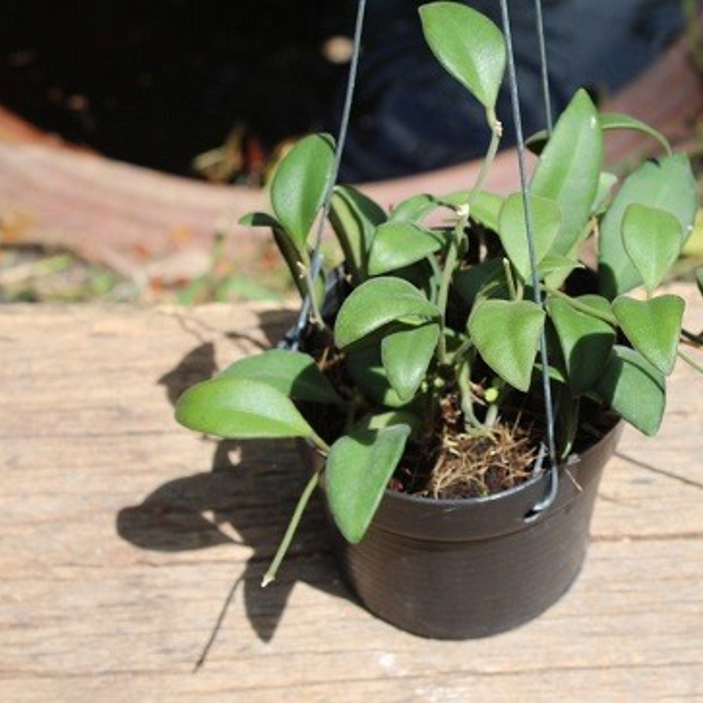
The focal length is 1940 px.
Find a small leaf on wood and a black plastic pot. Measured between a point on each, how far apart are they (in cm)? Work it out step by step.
Small leaf on wood: at (241, 411), depth ≈ 71.4 cm
Black plastic pot: at (475, 552), depth ≈ 75.1 cm
Gap across the image ≈ 10.2 cm
Depth gap = 75.1 - 71.4 = 3.7 cm
Straight-line distance = √(gap across the image² + depth gap²) = √(10.2² + 3.7²) = 10.9 cm
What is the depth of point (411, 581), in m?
0.771
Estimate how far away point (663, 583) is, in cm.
82.2
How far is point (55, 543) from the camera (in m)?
0.829
